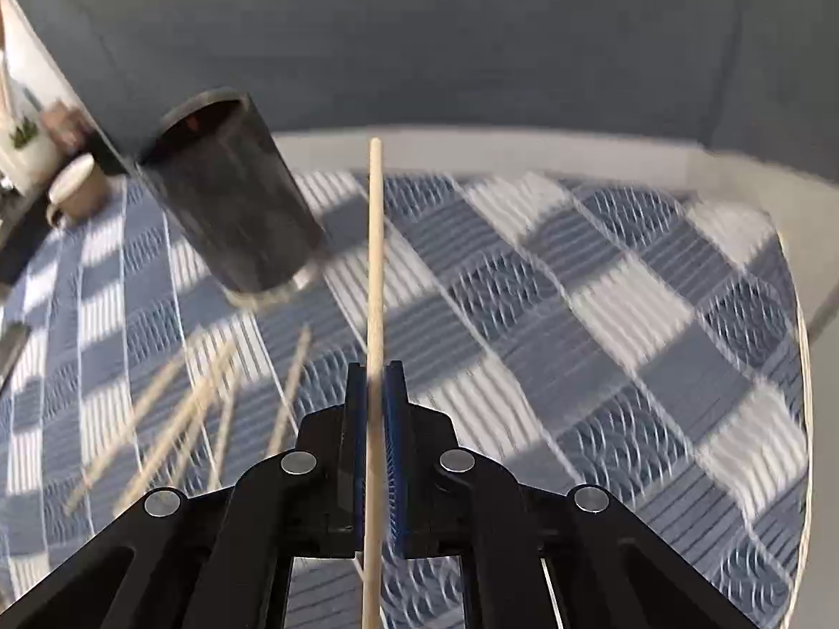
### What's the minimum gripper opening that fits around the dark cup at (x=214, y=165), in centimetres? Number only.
9.2

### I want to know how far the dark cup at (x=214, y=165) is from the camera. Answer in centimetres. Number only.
27.9

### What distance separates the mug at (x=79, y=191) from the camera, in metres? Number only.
0.573

